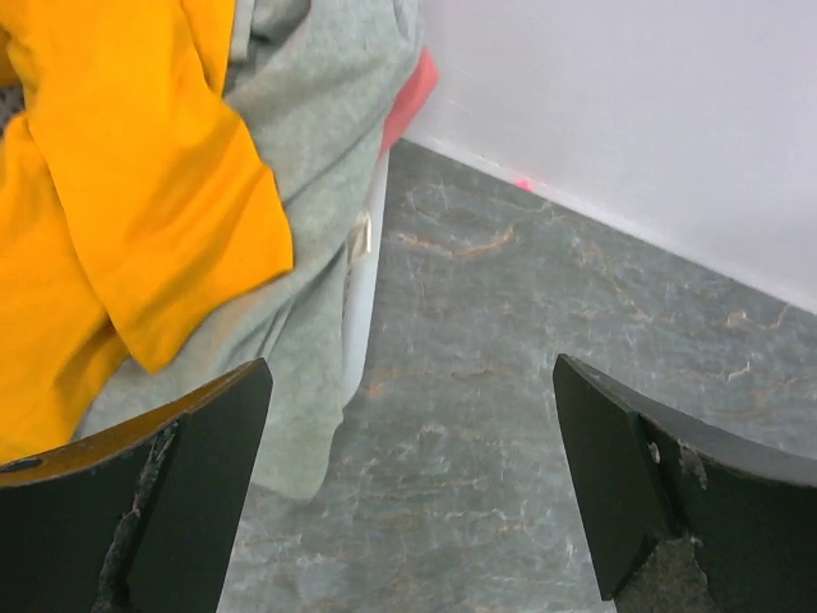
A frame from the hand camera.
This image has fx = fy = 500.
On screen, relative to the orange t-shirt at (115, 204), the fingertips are lower.
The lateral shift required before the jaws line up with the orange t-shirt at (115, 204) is 14 centimetres to the left.
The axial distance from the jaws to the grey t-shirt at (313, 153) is 16 centimetres.
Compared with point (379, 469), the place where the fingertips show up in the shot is higher.
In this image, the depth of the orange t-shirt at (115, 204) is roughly 23 centimetres.
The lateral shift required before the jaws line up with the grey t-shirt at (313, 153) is 5 centimetres to the left.
